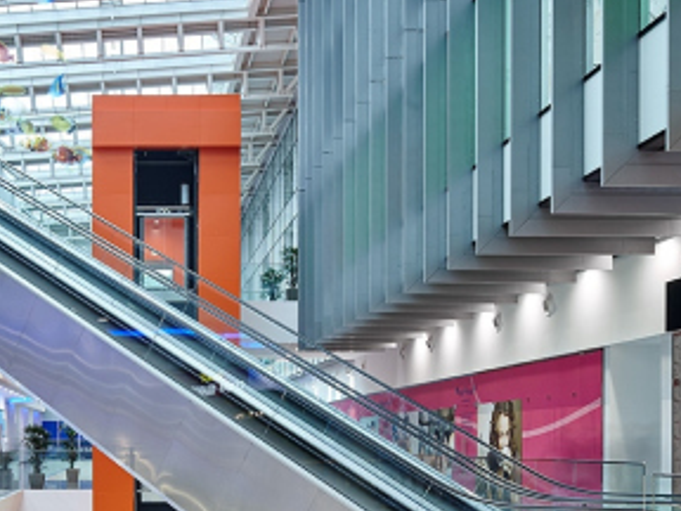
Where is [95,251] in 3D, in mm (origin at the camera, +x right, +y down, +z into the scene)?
(-2758, -35, 14711)

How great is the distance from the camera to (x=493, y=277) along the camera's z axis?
16945 mm

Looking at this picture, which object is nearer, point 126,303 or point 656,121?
point 656,121

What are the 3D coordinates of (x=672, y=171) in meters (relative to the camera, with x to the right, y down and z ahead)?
(2.68, -0.68, 10.48)

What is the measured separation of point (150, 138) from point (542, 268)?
9176 mm

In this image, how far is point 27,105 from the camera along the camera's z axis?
4072 cm

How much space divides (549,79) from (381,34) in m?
8.82

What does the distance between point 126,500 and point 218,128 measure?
658 cm

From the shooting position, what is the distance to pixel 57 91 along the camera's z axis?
3282 centimetres

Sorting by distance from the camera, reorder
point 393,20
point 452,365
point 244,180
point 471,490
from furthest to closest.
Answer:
point 244,180
point 452,365
point 393,20
point 471,490

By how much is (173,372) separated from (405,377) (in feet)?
59.4

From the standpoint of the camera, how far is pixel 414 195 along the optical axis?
1804 cm

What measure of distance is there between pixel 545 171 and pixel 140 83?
2951 centimetres

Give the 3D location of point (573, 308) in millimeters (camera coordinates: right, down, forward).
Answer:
(3002, 687, 16654)

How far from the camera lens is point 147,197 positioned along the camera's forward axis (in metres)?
23.3

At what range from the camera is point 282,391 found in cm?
1156

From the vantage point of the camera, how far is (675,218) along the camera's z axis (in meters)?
12.3

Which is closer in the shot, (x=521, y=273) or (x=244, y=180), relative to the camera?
(x=521, y=273)

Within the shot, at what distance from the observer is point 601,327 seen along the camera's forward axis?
15616 mm

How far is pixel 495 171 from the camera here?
14.1 m

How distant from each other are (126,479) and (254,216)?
4359 centimetres

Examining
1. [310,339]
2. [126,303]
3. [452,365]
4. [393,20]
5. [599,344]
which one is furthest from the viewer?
[310,339]

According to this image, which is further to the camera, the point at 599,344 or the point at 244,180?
the point at 244,180
